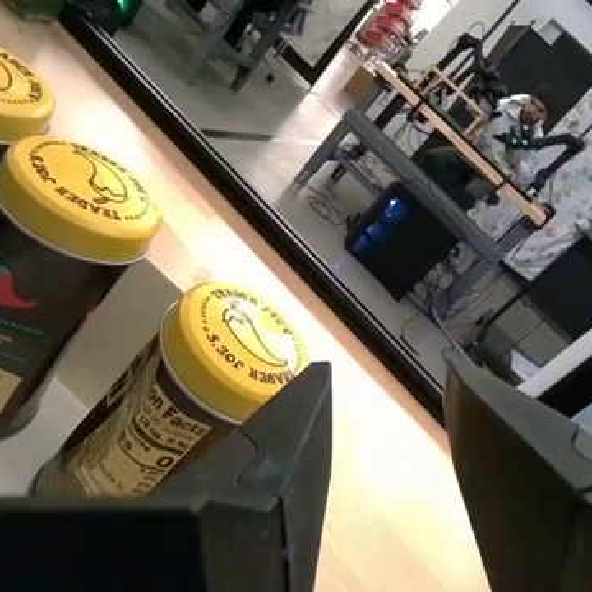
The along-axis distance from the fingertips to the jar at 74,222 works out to 5.6 cm.
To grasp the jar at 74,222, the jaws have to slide left.
